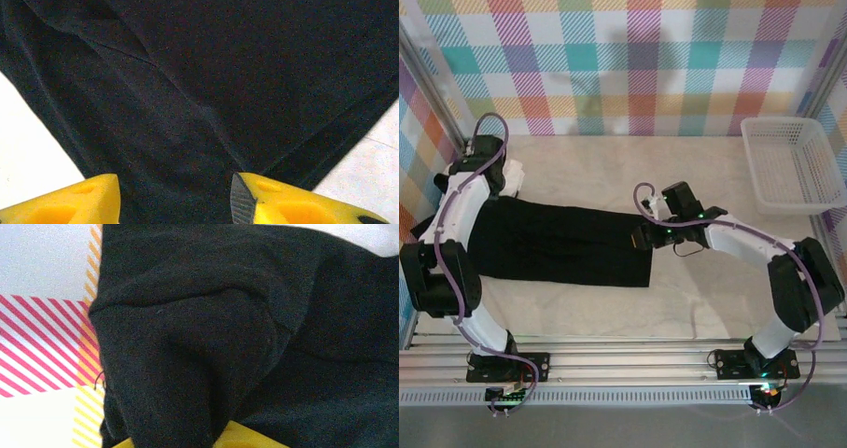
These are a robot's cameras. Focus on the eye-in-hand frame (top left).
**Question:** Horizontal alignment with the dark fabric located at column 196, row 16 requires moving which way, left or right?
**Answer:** right

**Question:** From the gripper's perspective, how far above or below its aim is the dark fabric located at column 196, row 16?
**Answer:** up by 2.7 cm

